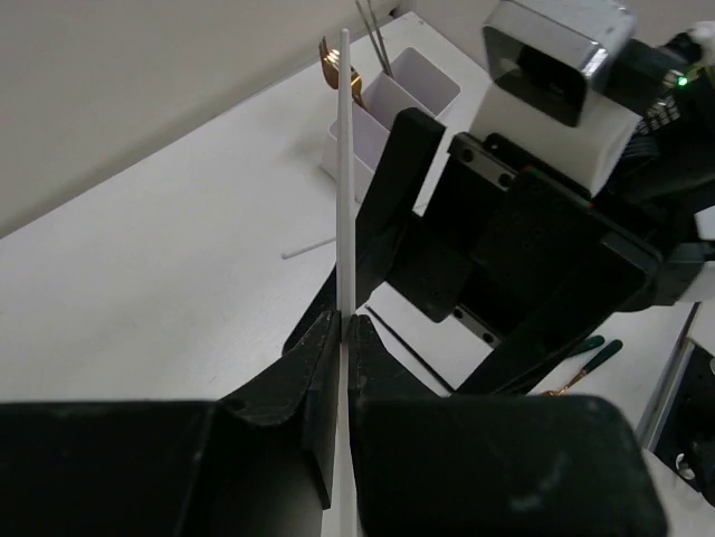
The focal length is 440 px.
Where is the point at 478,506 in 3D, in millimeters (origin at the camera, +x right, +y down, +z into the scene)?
(8, 15, 29)

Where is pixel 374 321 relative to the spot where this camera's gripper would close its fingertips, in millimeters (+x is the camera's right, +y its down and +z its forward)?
(23, 41, 389)

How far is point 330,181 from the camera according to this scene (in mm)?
609

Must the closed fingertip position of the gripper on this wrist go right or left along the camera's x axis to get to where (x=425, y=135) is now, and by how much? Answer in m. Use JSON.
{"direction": "right", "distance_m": 0.033}

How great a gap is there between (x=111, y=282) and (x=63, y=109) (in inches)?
7.14

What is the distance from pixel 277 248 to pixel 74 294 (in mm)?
227

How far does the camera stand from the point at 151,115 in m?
0.528

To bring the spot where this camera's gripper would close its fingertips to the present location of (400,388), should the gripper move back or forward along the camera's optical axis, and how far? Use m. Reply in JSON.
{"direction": "back", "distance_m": 0.067}

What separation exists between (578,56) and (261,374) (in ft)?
0.443

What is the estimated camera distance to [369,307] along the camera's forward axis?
1.787ft

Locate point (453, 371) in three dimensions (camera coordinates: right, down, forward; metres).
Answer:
(0.113, 0.119, 0.536)

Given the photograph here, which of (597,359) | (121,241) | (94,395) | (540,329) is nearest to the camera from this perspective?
(540,329)

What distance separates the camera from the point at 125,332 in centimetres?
46.4

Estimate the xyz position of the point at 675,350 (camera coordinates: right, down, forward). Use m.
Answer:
(0.461, 0.111, 0.634)

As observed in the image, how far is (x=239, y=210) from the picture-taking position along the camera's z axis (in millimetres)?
557

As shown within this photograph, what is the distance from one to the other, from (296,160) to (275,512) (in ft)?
1.932

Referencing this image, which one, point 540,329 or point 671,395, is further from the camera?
point 671,395

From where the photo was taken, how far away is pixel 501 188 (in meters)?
0.189

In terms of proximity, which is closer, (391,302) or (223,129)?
(391,302)

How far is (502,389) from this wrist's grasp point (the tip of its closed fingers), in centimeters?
7.5

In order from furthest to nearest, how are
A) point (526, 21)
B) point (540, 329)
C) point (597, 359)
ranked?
point (597, 359) > point (540, 329) > point (526, 21)

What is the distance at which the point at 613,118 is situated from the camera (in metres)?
0.156

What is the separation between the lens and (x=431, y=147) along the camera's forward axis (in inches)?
7.27

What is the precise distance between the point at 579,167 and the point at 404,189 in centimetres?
7.1

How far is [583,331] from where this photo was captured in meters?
0.161

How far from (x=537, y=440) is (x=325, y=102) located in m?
0.697

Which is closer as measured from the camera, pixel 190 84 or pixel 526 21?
pixel 526 21
